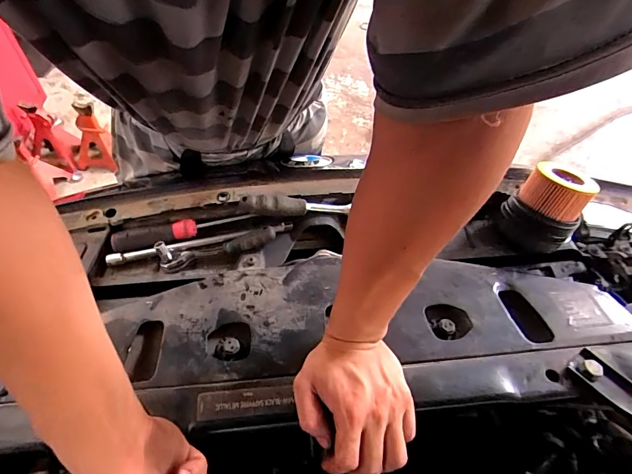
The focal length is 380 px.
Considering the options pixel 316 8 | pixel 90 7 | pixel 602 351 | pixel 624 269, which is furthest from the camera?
pixel 624 269

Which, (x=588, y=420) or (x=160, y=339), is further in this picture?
(x=588, y=420)

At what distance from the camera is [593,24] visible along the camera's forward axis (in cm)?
16.8

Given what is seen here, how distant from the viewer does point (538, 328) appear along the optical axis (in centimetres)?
44.2

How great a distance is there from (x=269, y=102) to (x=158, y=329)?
26.9cm

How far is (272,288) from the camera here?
45.4cm

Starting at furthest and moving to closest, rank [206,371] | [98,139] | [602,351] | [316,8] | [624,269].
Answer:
1. [98,139]
2. [624,269]
3. [602,351]
4. [206,371]
5. [316,8]

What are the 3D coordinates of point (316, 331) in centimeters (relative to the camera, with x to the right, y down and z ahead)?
(-0.1, 10.4, 42.3)

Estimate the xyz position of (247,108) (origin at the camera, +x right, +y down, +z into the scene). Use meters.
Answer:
(-0.068, -0.126, 0.372)

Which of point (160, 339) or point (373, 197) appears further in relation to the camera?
point (160, 339)

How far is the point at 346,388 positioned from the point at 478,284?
233 millimetres

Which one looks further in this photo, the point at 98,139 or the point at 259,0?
the point at 98,139

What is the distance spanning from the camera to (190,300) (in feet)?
1.426

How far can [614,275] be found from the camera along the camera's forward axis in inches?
22.70

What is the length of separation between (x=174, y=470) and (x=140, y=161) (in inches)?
18.10

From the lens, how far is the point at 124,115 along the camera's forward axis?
0.547m

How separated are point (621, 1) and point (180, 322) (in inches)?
16.37

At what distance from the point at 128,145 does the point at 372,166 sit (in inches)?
18.96

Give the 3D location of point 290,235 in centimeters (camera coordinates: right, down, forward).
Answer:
(-3.7, -0.2, 52.3)

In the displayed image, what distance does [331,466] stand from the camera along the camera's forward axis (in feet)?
1.095

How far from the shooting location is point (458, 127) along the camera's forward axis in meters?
0.213

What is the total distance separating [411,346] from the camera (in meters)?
0.420

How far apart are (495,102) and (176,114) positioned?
0.912 feet
